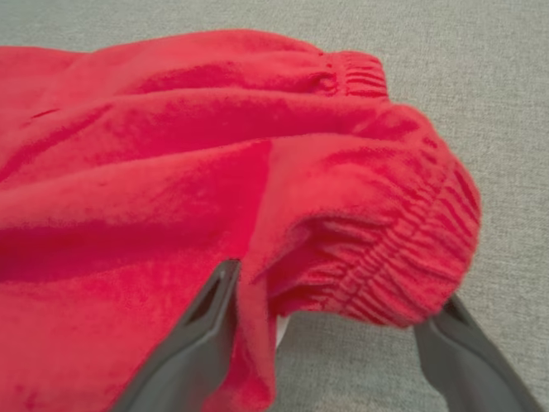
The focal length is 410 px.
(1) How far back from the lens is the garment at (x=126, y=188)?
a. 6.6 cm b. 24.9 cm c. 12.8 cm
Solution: c
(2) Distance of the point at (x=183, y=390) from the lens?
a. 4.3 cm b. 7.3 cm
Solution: b
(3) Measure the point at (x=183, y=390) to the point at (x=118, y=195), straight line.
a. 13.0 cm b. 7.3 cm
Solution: b
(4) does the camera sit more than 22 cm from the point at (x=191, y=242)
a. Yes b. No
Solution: b
